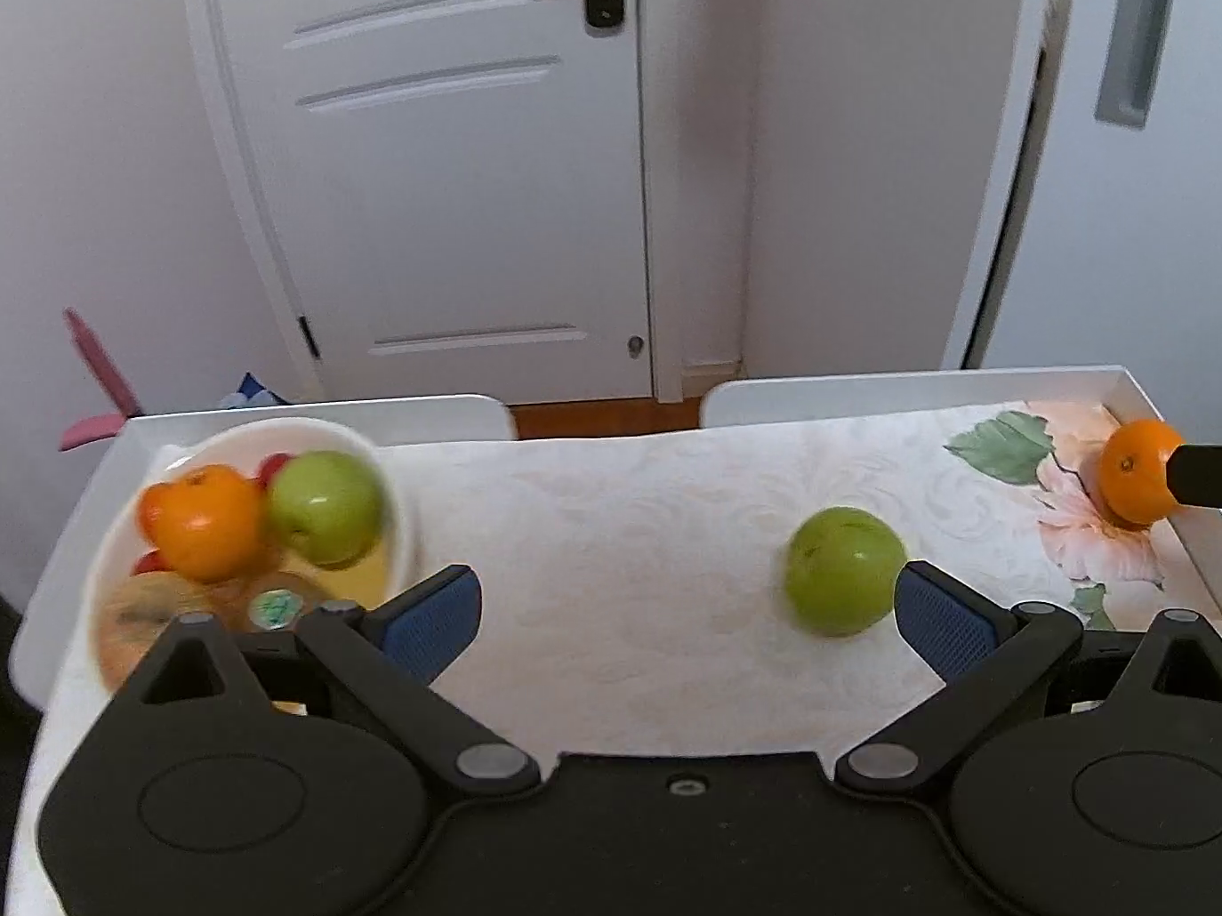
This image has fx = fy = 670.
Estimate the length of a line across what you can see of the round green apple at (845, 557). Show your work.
Physical size ~ 5.5 cm
Edges: (823, 634), (860, 510)
Size in pixels = sqrt((860 - 823)**2 + (634 - 510)**2) = 129 px
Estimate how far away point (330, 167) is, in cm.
103.9
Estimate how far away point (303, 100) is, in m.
0.940
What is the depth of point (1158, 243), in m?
0.386
